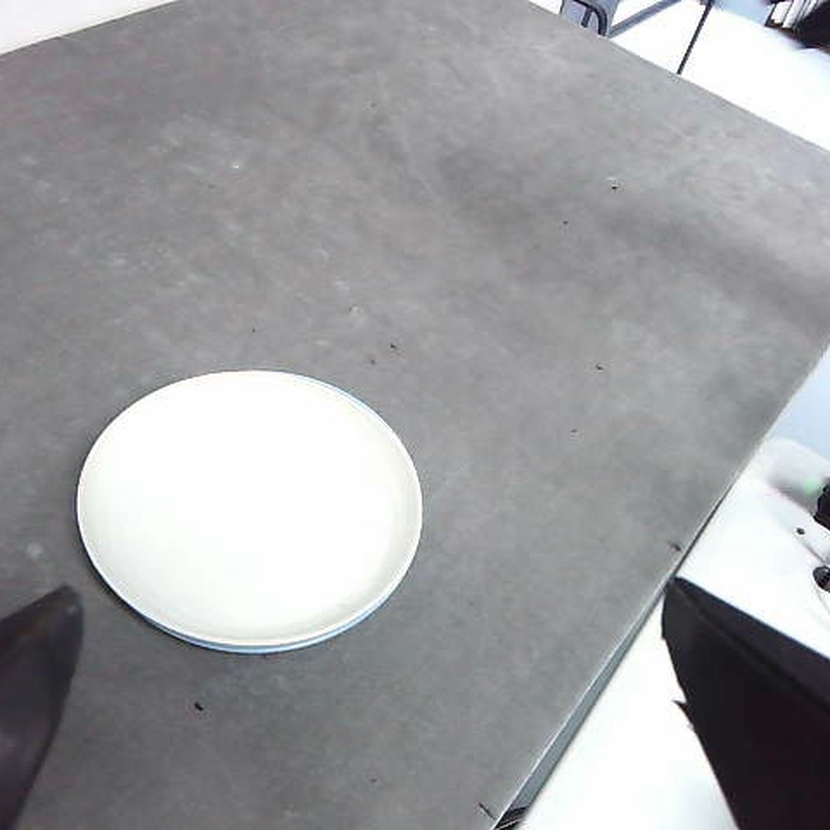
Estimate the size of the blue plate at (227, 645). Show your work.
True span ≈ 20.9 cm
Edges: (76, 511), (422, 511)
Span in pixels = 422 − 76 = 346 px
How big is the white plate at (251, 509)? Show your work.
True span ≈ 20.9 cm
Edges: (76, 511), (422, 511)
Span in pixels = 422 − 76 = 346 px
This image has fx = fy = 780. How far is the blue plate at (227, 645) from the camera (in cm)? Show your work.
Distance = focal length × true span / span in pixels = 780 × 20.9 / 346 = 47.1 cm
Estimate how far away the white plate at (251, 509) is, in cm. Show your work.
Distance = focal length × true span / span in pixels = 780 × 20.9 / 346 = 47.1 cm
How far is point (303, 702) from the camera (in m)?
0.429
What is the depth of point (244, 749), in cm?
41.0
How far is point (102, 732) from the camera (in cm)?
40.5
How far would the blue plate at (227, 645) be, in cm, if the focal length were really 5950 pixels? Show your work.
Distance = focal length × true span / span in pixels = 5950 × 20.9 / 346 = 359.4 cm
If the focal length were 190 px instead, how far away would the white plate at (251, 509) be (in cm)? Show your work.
Distance = focal length × true span / span in pixels = 190 × 20.9 / 346 = 11.5 cm
